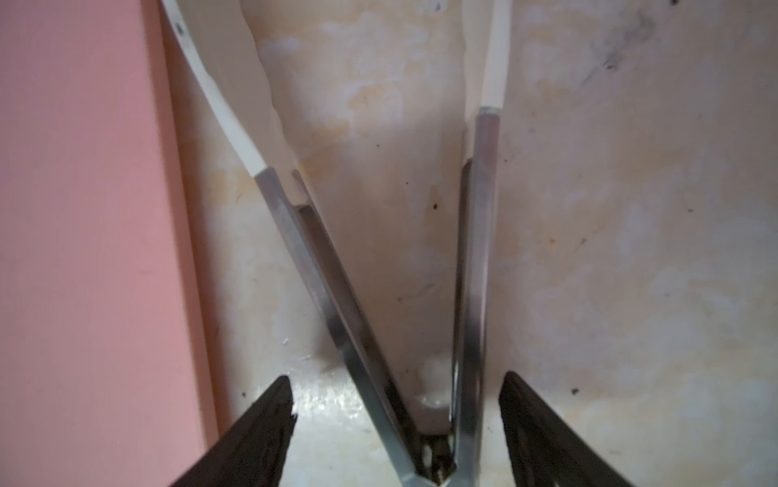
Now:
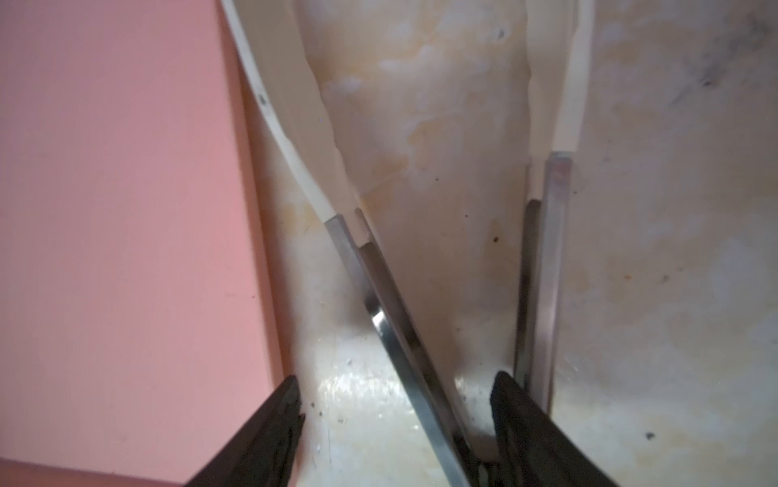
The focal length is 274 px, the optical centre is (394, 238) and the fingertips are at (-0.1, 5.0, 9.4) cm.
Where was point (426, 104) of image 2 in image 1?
[367, 70]
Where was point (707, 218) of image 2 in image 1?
[615, 185]
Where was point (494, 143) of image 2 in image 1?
[433, 112]
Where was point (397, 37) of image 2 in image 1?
[338, 2]
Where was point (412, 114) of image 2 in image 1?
[353, 78]
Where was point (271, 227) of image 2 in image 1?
[197, 196]
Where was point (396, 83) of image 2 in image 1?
[337, 47]
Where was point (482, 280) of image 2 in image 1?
[423, 248]
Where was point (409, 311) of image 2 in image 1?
[350, 281]
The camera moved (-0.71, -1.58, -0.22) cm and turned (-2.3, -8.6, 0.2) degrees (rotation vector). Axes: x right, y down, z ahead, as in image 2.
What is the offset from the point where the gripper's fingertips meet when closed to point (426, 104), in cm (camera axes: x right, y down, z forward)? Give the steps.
Same point in image 1: (367, 70)
Lens distortion: small
With the camera's turn undone = (367, 70) rotated by (2.3, 8.6, -0.2) degrees = (407, 55)
Shift in y = 55 - 104 = -49 px
Pixels from centre = 55 - 238 = -183 px
Depth = (focal length * move down - pixels from centre * move ahead) / shift = (274 * (-1.58) - (-183) * (-0.22)) / (-49) = (-432.92 - 40.26) / (-49) = -473.18 / (-49) = 9.7 cm
Right of the camera ≈ 1.2 cm
Down from the camera ≈ -4.4 cm
From the fingertips = (right, down, depth) - fingertips = (1.2, -4.4, 9.7) - (-0.1, 5.0, 9.4) = (1.3, -9.4, 0.3) cm
Is that point where the fingertips would close? no
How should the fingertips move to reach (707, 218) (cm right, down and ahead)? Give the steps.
Same point in image 1: (615, 185)
Lens distortion: small
With the camera's turn undone = (615, 185) rotated by (2.3, 8.6, -0.2) degrees = (695, 163)
Shift in y = 163 - 218 = -55 px
Pixels from centre = 163 - 238 = -75 px
Depth = (focal length * move down - pixels from centre * move ahead) / shift = (274 * (-1.58) - (-75) * (-0.22)) / (-55) = (-432.92 - 16.5) / (-55) = -449.42 / (-55) = 8.2 cm
Right of the camera = (x - centre x) * depth / focal length = (707 - 394) * 8.2 / 274 = 9.4 cm
Down from the camera = (y - centre y) * depth / focal length = (218 - 238) * 8.2 / 274 = -0.6 cm
From the fingertips = (right, down, depth) - fingertips = (9.4, -0.6, 8.2) - (-0.1, 5.0, 9.4) = (9.5, -5.6, -1.2) cm
Is that point where the fingertips would close? no
